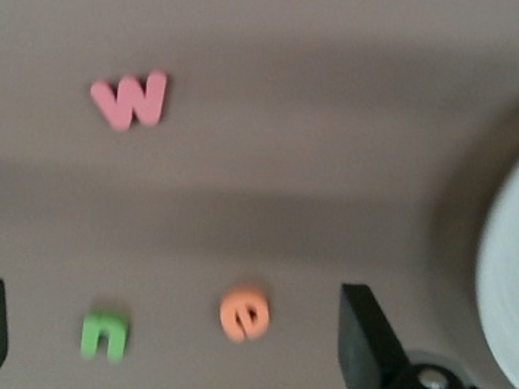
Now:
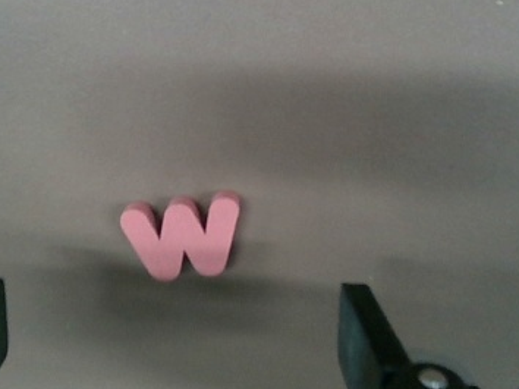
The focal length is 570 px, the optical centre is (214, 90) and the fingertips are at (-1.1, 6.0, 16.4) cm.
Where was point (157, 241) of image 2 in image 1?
[114, 104]
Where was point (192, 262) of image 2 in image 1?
[138, 117]
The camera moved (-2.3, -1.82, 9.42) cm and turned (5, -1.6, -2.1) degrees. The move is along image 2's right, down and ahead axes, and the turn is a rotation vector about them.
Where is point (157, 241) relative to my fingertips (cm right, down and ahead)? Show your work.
In image 1: (114, 104)
Lens distortion: small
With the camera's turn undone = (114, 104) rotated by (-5, 1.6, 2.1) degrees = (128, 150)
Shift in y = 150 - 241 = -91 px
Pixels from centre = 150 - 90 = 60 px
Depth = (focal length * move down - pixels from centre * move ahead) / shift = (570 * (-1.82) - 60 * 9.42) / (-91) = (-1037.4 - 565.2) / (-91) = -1602.6 / (-91) = 17.6 cm
Right of the camera = (x - centre x) * depth / focal length = (157 - 214) * 17.6 / 570 = -1.8 cm
Down from the camera = (y - centre y) * depth / focal length = (241 - 90) * 17.6 / 570 = 4.7 cm
Offset = (right, down, depth) - fingertips = (-1.8, 4.7, 17.6) - (-1.1, 6.0, 16.4) = (-0.7, -1.3, 1.2) cm
Between the fingers? maybe
